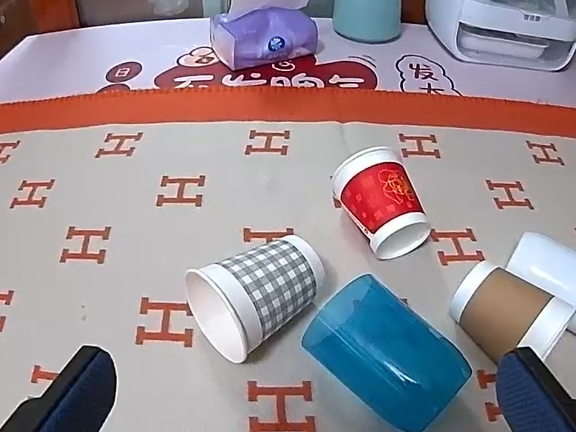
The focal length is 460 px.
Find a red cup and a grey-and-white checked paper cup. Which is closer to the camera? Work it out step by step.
Red cup: at (370, 183), depth ≈ 37.2 cm
Grey-and-white checked paper cup: at (243, 297), depth ≈ 28.6 cm
Comparison: 28.6 < 37.2
Closer: grey-and-white checked paper cup
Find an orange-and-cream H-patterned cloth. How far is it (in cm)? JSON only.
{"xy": [42, 230], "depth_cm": 39.7}
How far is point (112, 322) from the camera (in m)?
0.34
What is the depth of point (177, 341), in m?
0.33
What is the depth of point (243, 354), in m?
0.29
